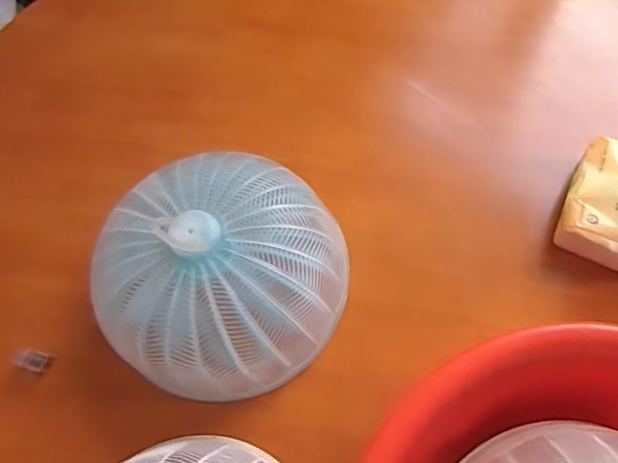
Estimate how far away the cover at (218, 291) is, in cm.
46.4
